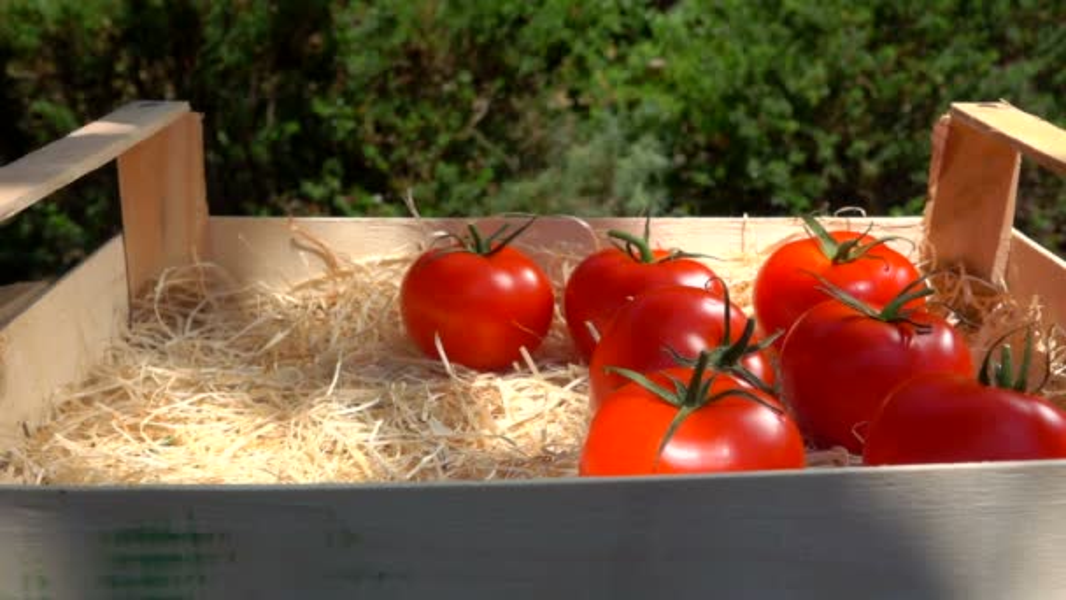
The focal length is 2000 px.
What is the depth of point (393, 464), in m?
0.765
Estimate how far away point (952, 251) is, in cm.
96.0
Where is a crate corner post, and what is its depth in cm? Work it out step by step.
Pixel: (163, 200)
Edges: (132, 299), (186, 107)
Size in the image = sqrt((186 - 132)**2 + (299 - 107)**2) = 199 px
True size ~ 9.5 cm
Depth = focal length * true size / size in the image = 2000 * 9.5 / 199 = 95.5 cm
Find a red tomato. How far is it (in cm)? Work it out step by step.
Pixel: (695, 435)
Edges: (588, 434), (798, 430)
Size in the image = sqrt((798 - 588)**2 + (434 - 430)**2) = 210 px
True size ~ 7.0 cm
Depth = focal length * true size / size in the image = 2000 * 7.0 / 210 = 66.7 cm
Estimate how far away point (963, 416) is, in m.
0.665
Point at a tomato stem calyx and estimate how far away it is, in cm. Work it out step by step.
Pixel: (689, 393)
Edges: (607, 369), (779, 407)
Size in the image = sqrt((779 - 607)**2 + (407 - 369)**2) = 176 px
True size ~ 5.9 cm
Depth = focal length * true size / size in the image = 2000 * 5.9 / 176 = 67.0 cm
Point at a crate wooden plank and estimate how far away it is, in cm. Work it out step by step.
Pixel: (546, 237)
Edges: (214, 248), (919, 227)
Size in the image = sqrt((919 - 214)**2 + (248 - 227)**2) = 705 px
True size ~ 34.4 cm
Depth = focal length * true size / size in the image = 2000 * 34.4 / 705 = 97.6 cm
